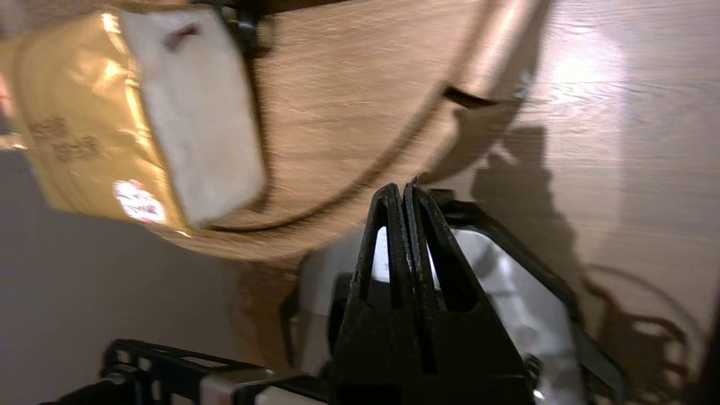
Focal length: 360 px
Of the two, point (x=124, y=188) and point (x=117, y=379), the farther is point (x=117, y=379).
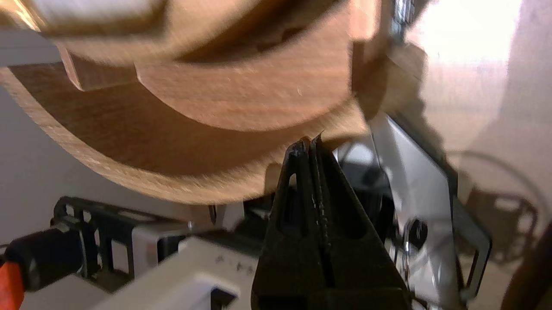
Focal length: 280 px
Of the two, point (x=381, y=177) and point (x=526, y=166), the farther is point (x=526, y=166).
